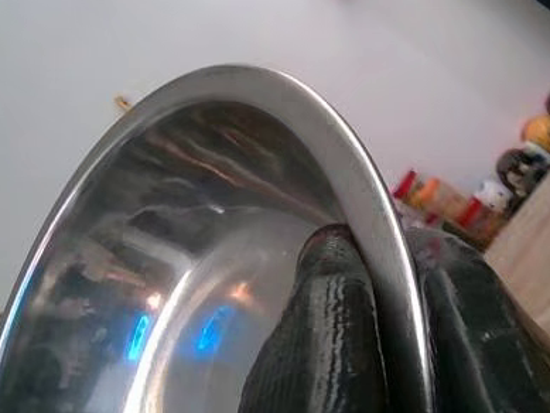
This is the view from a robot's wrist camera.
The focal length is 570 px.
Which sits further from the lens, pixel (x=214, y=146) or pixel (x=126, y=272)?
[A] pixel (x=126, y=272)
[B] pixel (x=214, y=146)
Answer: A
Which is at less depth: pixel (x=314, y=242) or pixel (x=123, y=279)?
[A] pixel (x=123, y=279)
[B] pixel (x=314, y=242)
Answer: B
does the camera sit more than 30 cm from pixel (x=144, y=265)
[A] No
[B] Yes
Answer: A
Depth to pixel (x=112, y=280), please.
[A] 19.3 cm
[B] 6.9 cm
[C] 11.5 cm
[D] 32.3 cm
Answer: A
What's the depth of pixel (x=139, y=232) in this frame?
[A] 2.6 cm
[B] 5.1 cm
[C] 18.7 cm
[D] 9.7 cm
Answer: C
